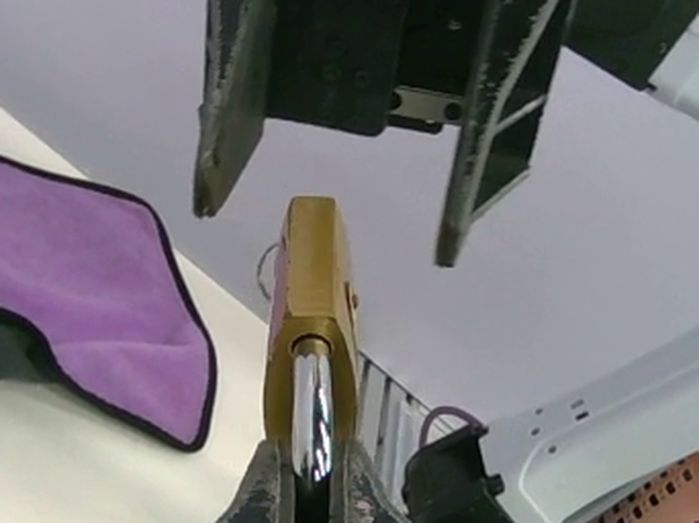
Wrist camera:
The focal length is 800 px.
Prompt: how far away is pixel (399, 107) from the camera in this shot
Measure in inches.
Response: 10in.

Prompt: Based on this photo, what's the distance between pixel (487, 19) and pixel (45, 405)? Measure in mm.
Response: 378mm.

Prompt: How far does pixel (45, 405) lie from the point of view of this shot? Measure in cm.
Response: 48cm.

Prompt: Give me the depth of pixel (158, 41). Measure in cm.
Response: 71cm.

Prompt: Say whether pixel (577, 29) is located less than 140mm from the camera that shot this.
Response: Nope.

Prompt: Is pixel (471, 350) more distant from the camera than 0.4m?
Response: Yep.

